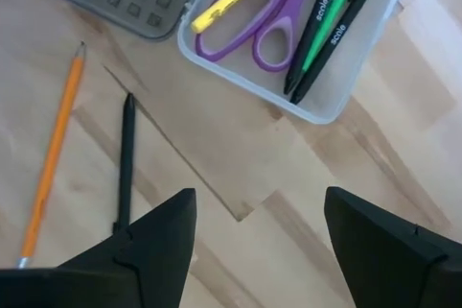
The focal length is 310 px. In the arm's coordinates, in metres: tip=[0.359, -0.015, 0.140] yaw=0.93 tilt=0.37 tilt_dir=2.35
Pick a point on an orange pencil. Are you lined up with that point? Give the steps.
Orange pencil: pixel (54, 153)
Going straight down, the gripper lands at: (242, 175)
Error right in the image ≈ -0.149 m
Error up in the image ≈ 0.019 m
Image right, in the arm's axes = (cos(yaw), sin(yaw)) = (cos(0.93), sin(0.93)) = (0.598, 0.802)
Image up, in the arm's axes = (-sin(yaw), cos(yaw)) = (-0.802, 0.598)
Move = error right × image right + error up × image up = -0.149 × (0.598, 0.802) + 0.019 × (-0.802, 0.598) = (-0.104, -0.108) m
Goal = tip + move = (0.359, -0.015) + (-0.104, -0.108) = (0.255, -0.123) m
Length of the move = √((-0.104)² + (-0.108)²) = 0.150 m
Lined up (within 0.02 m)? 0.150 ≥ 0.02, so no
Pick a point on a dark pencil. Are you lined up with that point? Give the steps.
Dark pencil: pixel (126, 162)
Going straight down, the gripper lands at: (242, 175)
Error right in the image ≈ -0.093 m
Error up in the image ≈ 0.011 m
Image right, in the arm's axes = (cos(yaw), sin(yaw)) = (cos(0.93), sin(0.93)) = (0.598, 0.802)
Image up, in the arm's axes = (-sin(yaw), cos(yaw)) = (-0.802, 0.598)
Move = error right × image right + error up × image up = -0.093 × (0.598, 0.802) + 0.011 × (-0.802, 0.598) = (-0.064, -0.068) m
Goal = tip + move = (0.359, -0.015) + (-0.064, -0.068) = (0.295, -0.083) m
Length of the move = √((-0.064)² + (-0.068)²) = 0.093 m
Lined up (within 0.02 m)? 0.093 ≥ 0.02, so no
